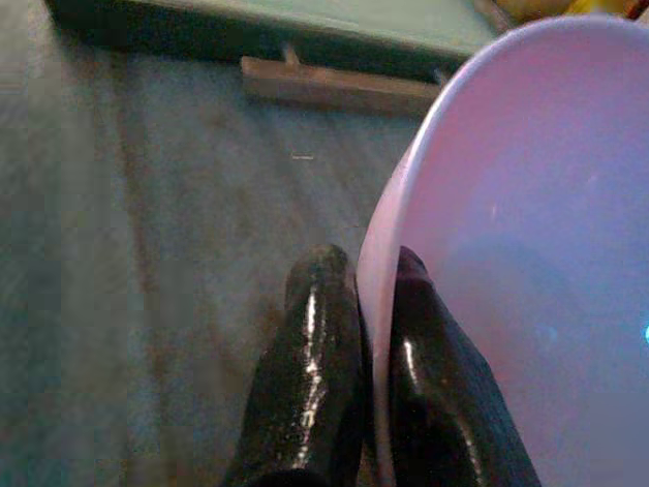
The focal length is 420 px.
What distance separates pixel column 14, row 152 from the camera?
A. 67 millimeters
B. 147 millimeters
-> B
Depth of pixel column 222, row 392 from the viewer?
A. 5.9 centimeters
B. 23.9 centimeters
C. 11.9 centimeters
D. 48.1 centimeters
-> C
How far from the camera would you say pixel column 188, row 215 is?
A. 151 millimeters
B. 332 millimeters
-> A
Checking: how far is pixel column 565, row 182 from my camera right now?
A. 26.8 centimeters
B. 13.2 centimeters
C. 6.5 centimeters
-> B
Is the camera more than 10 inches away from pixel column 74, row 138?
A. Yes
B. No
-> B
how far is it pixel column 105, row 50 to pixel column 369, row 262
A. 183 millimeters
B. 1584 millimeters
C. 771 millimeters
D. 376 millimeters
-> A
